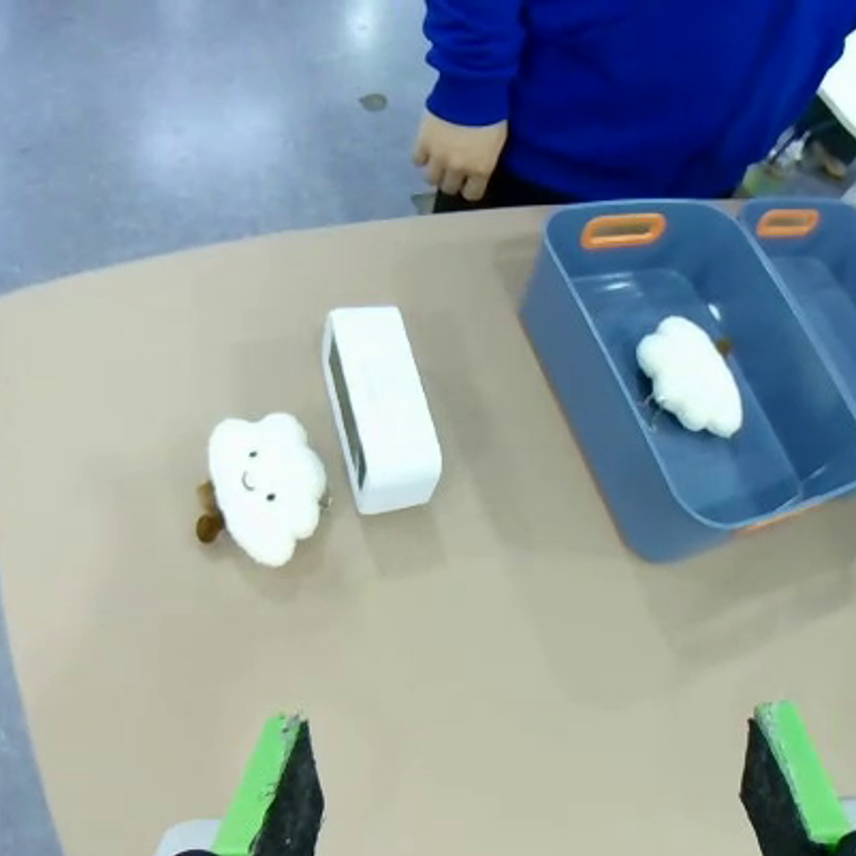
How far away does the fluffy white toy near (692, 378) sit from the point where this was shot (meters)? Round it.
~0.59 m.
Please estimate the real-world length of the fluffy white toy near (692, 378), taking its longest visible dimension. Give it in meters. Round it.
~0.10 m.
